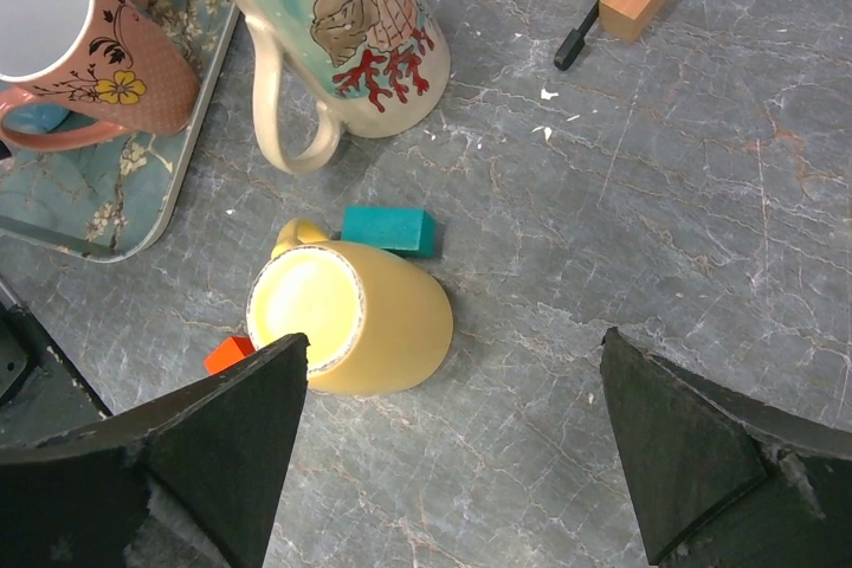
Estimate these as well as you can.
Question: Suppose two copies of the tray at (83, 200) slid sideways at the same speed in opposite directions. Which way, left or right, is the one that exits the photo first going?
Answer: Left

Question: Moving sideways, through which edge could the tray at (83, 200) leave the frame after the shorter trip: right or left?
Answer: Left

